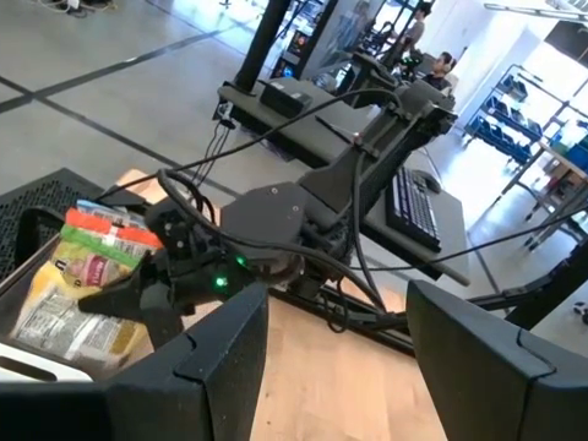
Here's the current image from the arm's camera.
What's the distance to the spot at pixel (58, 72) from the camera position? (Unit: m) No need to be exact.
2.71 meters.

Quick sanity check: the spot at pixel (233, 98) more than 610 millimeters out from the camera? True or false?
True.

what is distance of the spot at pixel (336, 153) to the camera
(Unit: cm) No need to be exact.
100 centimeters.

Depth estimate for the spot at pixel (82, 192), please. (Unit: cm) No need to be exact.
109 centimeters.

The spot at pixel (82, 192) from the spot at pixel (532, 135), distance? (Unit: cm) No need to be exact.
503 centimeters.

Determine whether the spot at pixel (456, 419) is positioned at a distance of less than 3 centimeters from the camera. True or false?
False.

